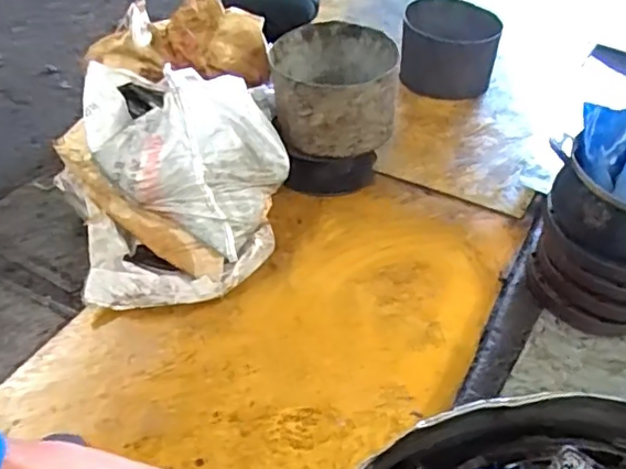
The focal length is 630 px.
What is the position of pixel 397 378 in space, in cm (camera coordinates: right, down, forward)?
(15.0, 25.5, 109.8)

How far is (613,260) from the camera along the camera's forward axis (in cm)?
104.5

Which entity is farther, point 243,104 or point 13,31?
point 13,31

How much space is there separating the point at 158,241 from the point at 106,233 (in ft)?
0.313

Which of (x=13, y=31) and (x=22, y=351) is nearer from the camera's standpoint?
(x=22, y=351)

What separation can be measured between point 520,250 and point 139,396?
2.613ft

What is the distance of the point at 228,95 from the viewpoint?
1.308m

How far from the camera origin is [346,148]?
1375mm

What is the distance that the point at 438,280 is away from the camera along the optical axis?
1270 mm

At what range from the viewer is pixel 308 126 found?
1.339 m

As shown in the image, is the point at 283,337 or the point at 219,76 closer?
the point at 283,337

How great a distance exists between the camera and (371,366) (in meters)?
1.112

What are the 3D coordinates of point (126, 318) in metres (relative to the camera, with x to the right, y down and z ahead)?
(-0.344, 0.156, 1.173)

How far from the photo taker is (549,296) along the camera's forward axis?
1.147 metres

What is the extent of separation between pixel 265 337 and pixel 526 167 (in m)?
0.747

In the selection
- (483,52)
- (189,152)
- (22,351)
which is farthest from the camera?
(483,52)

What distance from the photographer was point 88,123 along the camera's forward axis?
47.18 inches

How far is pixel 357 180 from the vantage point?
1.495 meters

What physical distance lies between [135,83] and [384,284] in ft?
2.090

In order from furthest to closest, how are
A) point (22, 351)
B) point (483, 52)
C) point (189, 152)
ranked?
point (483, 52) → point (189, 152) → point (22, 351)

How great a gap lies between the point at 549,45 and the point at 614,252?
1173 mm

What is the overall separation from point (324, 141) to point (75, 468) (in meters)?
1.080

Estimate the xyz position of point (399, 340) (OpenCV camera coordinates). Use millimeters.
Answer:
(162, 199, 1159)
